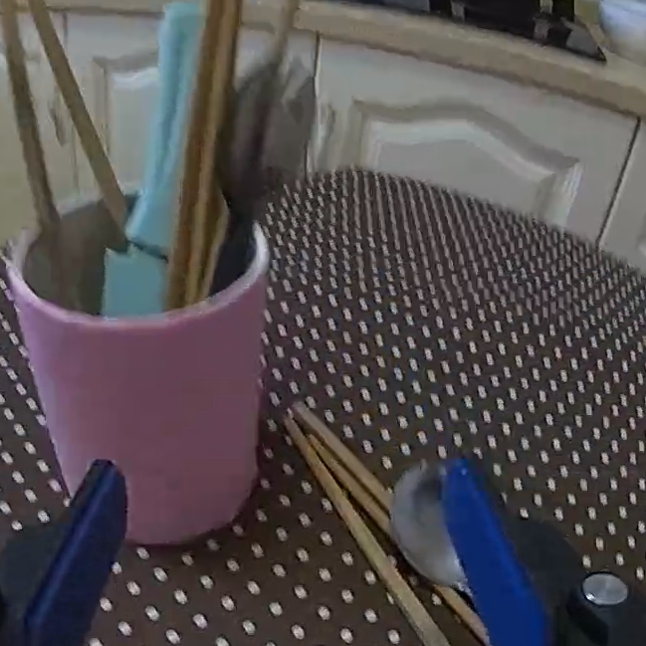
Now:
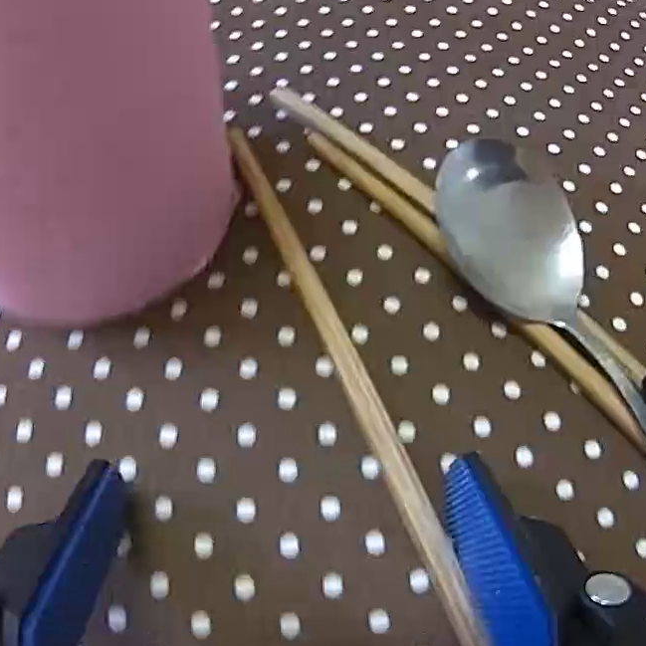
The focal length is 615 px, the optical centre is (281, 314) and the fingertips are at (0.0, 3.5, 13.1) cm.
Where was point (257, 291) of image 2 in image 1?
[264, 540]
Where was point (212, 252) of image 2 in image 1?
[238, 511]
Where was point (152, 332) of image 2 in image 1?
[194, 558]
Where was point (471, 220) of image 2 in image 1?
[413, 519]
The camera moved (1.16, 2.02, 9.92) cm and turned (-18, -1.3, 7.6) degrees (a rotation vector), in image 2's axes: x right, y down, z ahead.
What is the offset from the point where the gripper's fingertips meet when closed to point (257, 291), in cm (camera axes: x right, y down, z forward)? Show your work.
Match in image 1: (264, 540)
Lens distortion: too large to triangulate
Depth ≈ 15.9 cm
Right of the camera = (x - centre x) * depth / focal length = (257 - 281) * 15.9 / 615 = -0.6 cm
Down from the camera = (y - centre y) * depth / focal length = (291 - 314) * 15.9 / 615 = -0.6 cm
From the fingertips = (right, down, depth) - fingertips = (-0.6, -0.6, 15.9) - (0.0, 3.5, 13.1) = (-0.6, -4.1, 2.8) cm
Between the fingers? no
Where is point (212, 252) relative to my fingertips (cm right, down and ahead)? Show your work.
Match in image 1: (238, 511)
Lens distortion: too large to triangulate
Depth ≈ 16.5 cm
Right of the camera = (x - centre x) * depth / focal length = (212 - 281) * 16.5 / 615 = -1.9 cm
Down from the camera = (y - centre y) * depth / focal length = (252 - 314) * 16.5 / 615 = -1.7 cm
From the fingertips = (right, down, depth) - fingertips = (-1.9, -1.7, 16.5) - (0.0, 3.5, 13.1) = (-1.9, -5.2, 3.4) cm
Between the fingers? no
